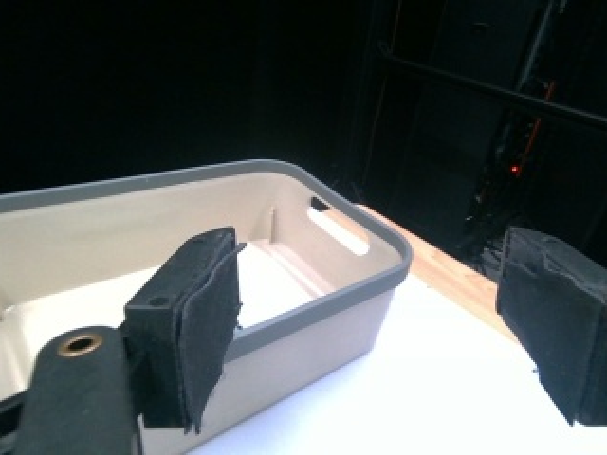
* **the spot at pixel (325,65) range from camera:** 1250 millimeters
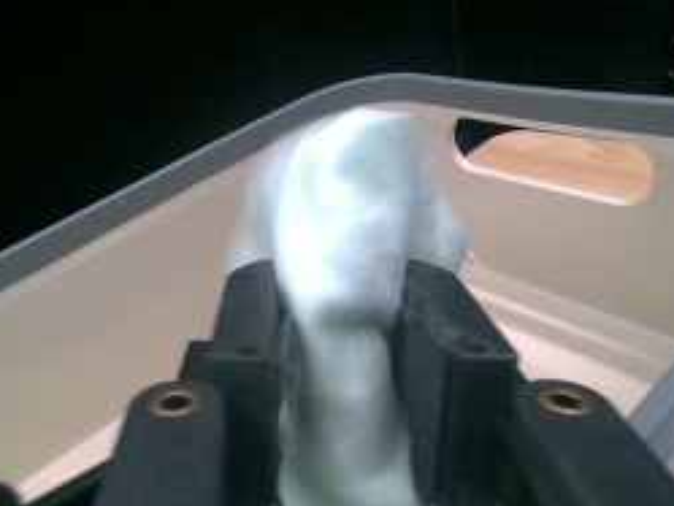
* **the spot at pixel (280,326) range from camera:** 87 millimeters
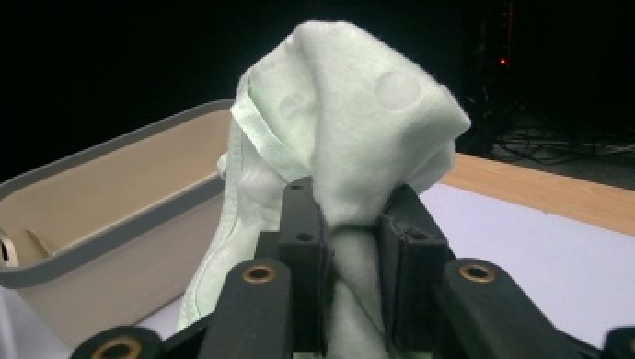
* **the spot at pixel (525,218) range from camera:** 340 millimeters
